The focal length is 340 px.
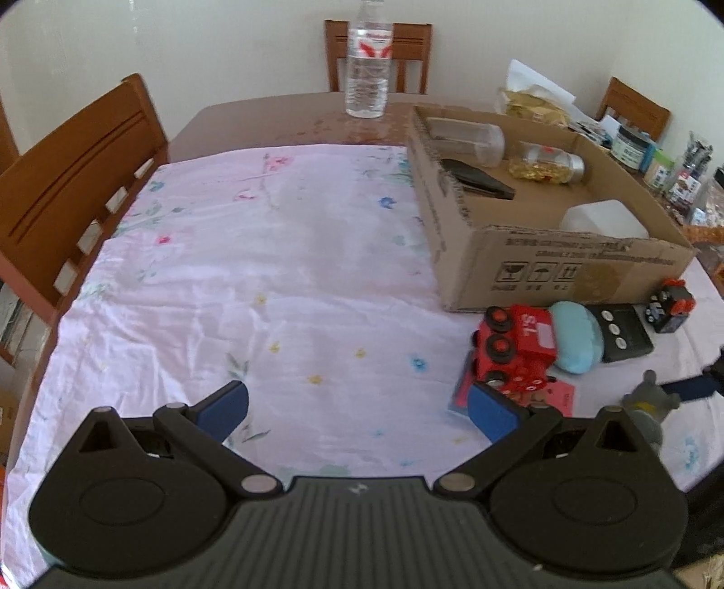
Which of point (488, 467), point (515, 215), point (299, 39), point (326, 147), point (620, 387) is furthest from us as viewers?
point (299, 39)

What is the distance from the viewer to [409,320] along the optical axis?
226 millimetres

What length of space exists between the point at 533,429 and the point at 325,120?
0.515 m

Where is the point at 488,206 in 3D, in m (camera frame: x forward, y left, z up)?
(0.295, -0.124, 0.094)

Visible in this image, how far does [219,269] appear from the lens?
250mm

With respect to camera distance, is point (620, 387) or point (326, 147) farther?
point (326, 147)

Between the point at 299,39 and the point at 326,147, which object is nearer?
the point at 326,147

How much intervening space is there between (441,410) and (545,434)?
0.385ft

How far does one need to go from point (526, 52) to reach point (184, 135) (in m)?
1.348

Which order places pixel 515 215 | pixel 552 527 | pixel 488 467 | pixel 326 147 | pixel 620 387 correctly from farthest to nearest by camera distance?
pixel 326 147
pixel 515 215
pixel 620 387
pixel 488 467
pixel 552 527

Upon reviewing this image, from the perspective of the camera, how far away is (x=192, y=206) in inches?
12.15

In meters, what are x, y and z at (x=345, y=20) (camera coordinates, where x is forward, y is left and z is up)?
(0.891, 0.045, 1.022)

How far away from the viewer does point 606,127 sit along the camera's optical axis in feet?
3.294

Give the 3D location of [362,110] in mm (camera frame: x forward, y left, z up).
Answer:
(468, -7, 305)

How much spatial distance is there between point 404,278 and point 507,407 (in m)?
0.163

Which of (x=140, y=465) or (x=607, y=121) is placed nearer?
(x=140, y=465)

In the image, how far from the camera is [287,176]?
0.340 metres

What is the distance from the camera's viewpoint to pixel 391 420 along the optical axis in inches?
7.21

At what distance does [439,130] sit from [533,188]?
0.127 meters

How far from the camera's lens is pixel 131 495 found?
47mm

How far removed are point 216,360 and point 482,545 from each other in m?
0.193

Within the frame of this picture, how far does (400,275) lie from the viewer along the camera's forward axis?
255 millimetres

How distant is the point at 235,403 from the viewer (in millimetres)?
120
